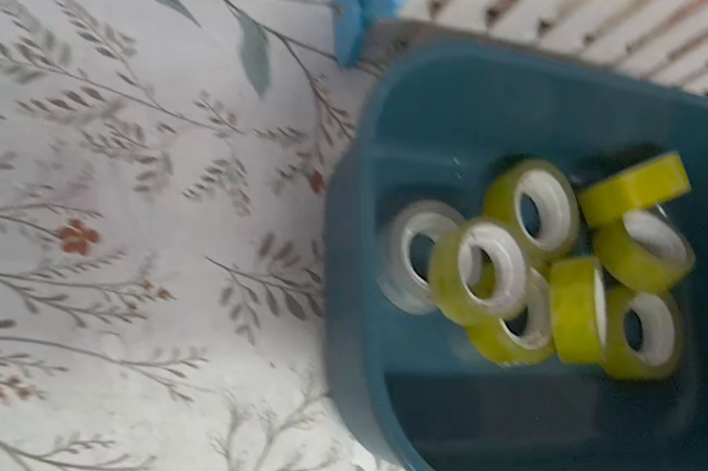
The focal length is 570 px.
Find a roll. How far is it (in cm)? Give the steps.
Position in the image: (644, 252)
Endpoints: (617, 217), (670, 287)
Size in pixels = √((670 - 617)² + (287 - 217)²) = 88 px
True size ≈ 4.2 cm
Distance from the camera = focal length · true size / size in pixels = 570 · 4.2 / 88 = 27.2 cm
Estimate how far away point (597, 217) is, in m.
0.300
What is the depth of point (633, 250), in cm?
28.7
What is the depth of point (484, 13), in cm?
28.5
